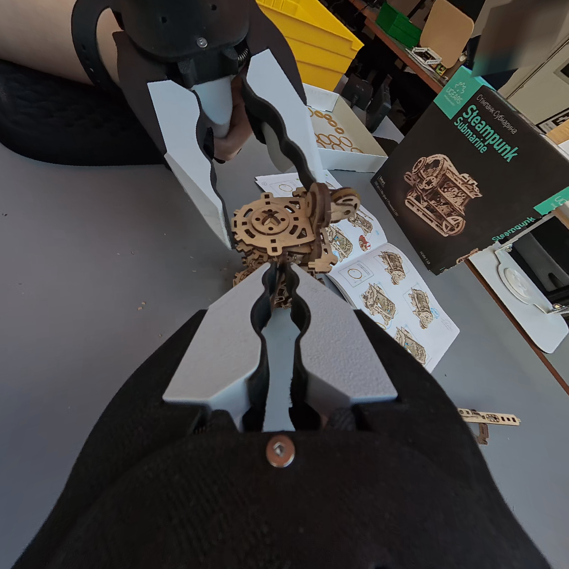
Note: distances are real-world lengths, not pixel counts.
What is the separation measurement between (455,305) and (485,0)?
82.85 inches

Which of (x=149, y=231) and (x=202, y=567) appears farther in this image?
(x=149, y=231)

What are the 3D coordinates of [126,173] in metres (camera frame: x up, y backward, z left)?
(0.108, -0.231, 0.154)

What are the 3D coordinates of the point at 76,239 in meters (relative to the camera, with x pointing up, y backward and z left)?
(0.035, -0.184, 0.160)

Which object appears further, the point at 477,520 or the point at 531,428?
the point at 531,428

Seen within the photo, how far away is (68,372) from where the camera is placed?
0.477 feet

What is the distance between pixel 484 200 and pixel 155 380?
0.376 metres

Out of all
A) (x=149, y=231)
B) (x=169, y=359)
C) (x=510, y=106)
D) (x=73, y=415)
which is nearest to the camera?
(x=169, y=359)

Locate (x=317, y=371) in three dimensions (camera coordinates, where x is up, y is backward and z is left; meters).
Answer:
(-0.026, -0.071, -0.010)

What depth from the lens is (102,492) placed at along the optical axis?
48mm

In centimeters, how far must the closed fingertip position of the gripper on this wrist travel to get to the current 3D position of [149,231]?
13.6

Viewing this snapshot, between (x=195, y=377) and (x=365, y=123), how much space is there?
26.34 inches

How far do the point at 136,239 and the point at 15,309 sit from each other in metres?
0.087

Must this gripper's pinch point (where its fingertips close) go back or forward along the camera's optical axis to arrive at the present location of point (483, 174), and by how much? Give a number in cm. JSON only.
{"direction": "forward", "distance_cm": 13.1}

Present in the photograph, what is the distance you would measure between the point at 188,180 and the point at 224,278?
0.316 ft

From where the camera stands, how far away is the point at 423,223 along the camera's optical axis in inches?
13.93

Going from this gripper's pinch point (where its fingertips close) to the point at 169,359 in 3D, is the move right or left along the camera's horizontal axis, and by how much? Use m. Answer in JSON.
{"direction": "left", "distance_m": 0.035}

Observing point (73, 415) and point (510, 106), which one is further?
point (510, 106)

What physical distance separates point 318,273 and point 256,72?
0.425 ft

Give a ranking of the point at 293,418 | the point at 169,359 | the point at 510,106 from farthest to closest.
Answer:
the point at 510,106
the point at 293,418
the point at 169,359

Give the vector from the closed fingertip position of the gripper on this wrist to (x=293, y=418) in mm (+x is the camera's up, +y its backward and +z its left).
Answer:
(-116, -30, -9)

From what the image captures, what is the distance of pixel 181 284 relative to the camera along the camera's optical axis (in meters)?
0.200

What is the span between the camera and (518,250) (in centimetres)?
108.5

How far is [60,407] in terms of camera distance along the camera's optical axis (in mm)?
137

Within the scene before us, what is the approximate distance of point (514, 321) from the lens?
390mm

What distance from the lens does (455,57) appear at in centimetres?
154.3

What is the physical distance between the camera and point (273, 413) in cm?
18.0
